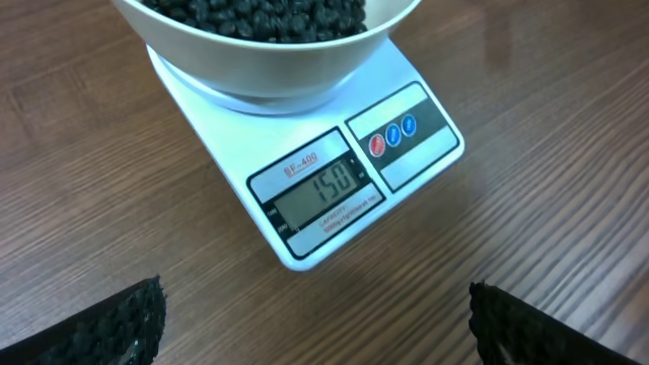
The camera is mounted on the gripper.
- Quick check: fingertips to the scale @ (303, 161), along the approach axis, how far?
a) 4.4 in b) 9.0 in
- a
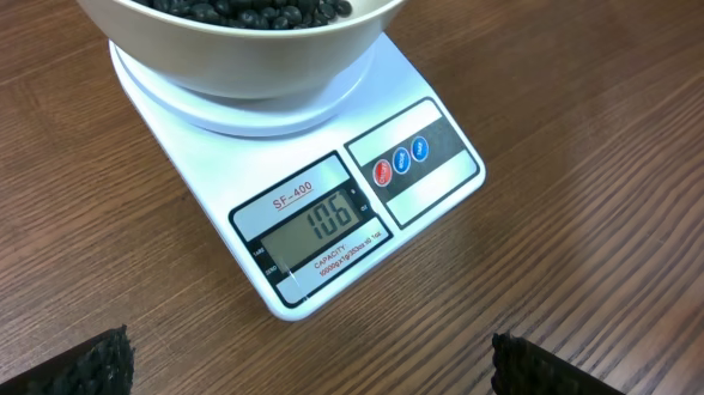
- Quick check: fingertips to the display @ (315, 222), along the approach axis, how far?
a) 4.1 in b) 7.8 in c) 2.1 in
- a
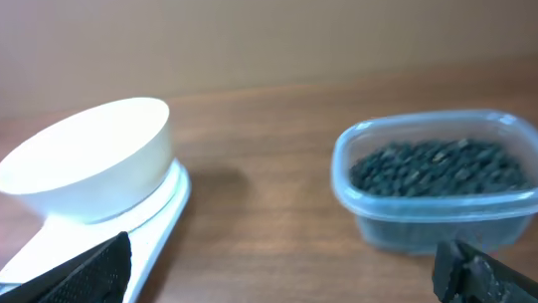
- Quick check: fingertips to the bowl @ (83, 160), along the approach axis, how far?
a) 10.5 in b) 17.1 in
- a
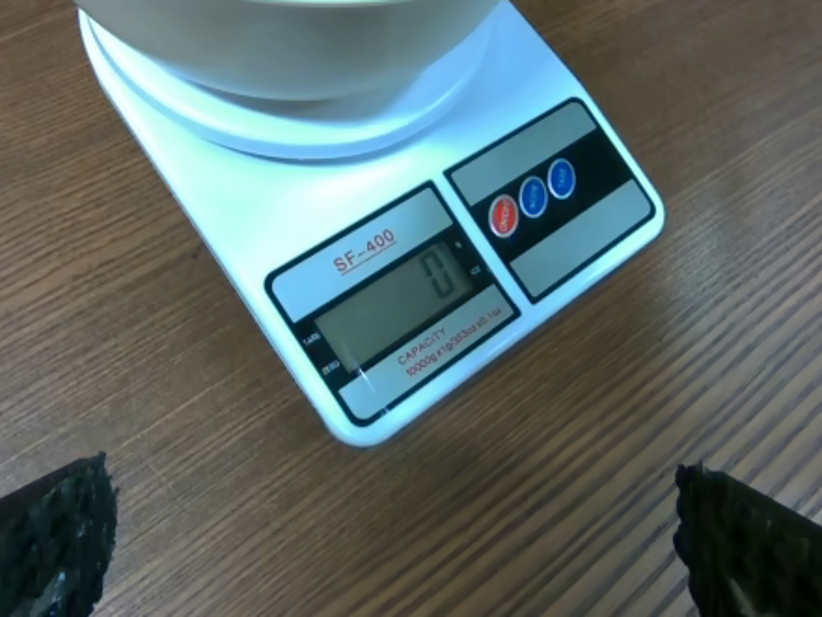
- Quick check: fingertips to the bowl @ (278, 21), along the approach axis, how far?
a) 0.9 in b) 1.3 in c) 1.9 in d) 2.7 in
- d
